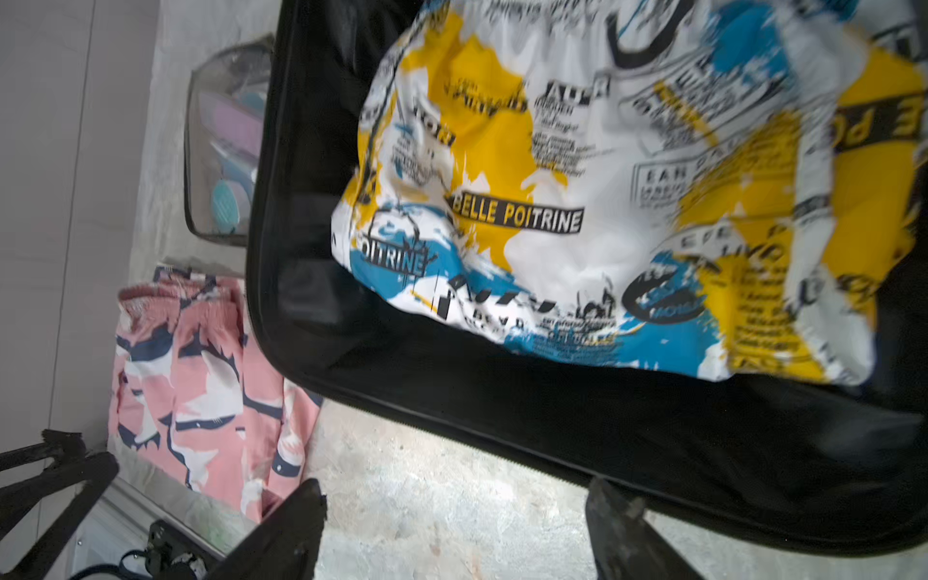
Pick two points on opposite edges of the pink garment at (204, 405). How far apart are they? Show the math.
Real size ≈ 28.4 cm
Edge pixels: (185, 484), (237, 279)
Size in pixels = sqrt((237 - 185)^2 + (484 - 279)^2) = 211 px
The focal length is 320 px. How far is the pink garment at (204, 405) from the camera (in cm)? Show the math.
Distance = focal length * real size / size in pixels = 320 * 28.4 / 211 = 43.1 cm
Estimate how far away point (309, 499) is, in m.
0.082
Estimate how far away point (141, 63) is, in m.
0.508
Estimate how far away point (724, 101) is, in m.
0.170
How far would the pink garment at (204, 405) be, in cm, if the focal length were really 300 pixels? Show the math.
Distance = focal length * real size / size in pixels = 300 * 28.4 / 211 = 40.4 cm
